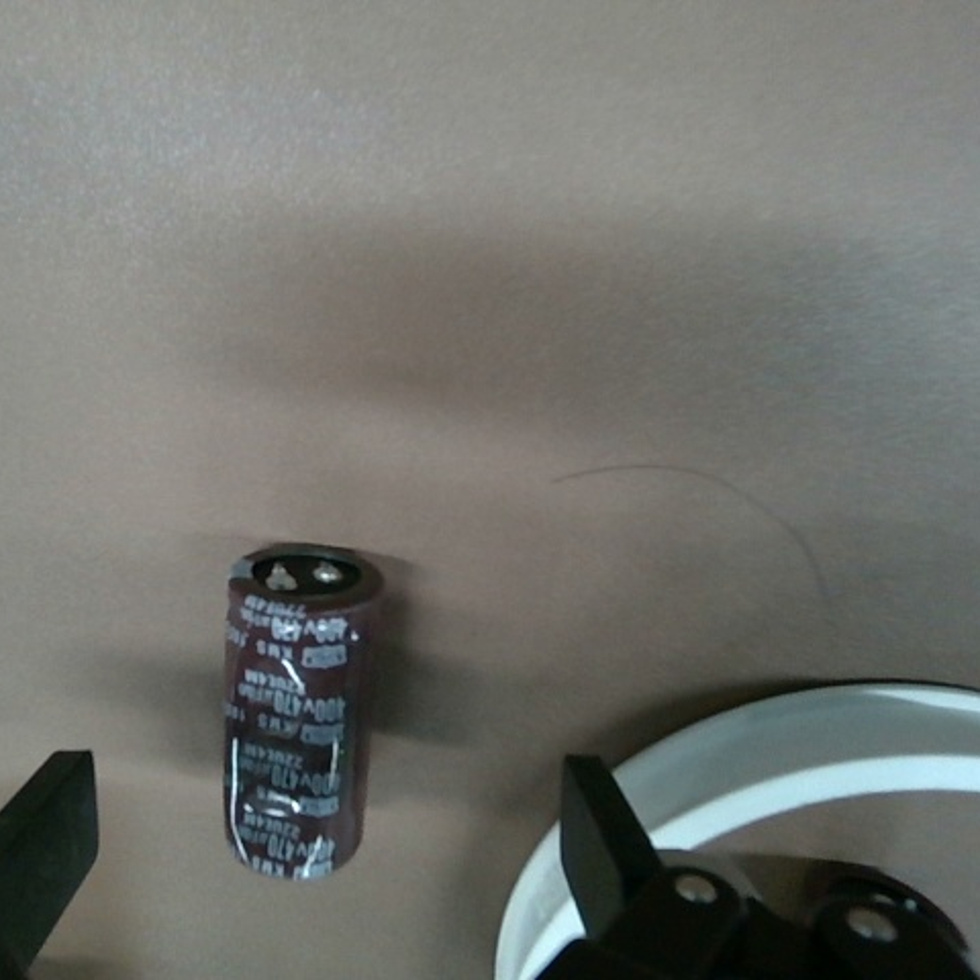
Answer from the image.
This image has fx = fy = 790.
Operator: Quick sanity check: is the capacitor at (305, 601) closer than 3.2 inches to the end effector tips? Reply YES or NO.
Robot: YES
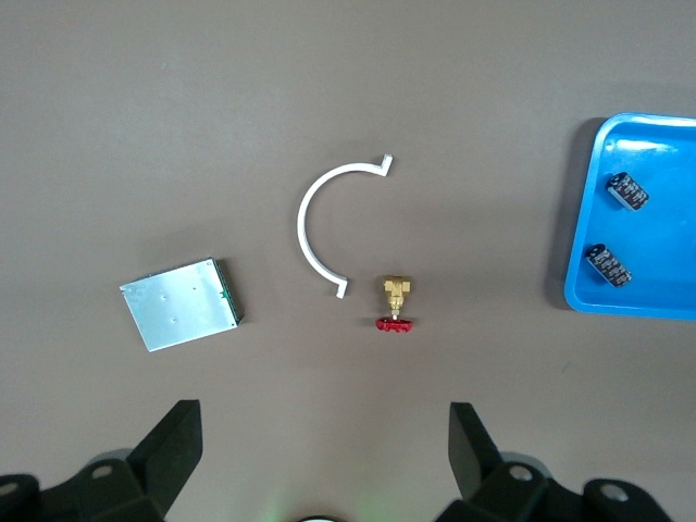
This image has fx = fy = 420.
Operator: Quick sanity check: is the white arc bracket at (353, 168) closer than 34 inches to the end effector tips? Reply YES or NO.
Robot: YES
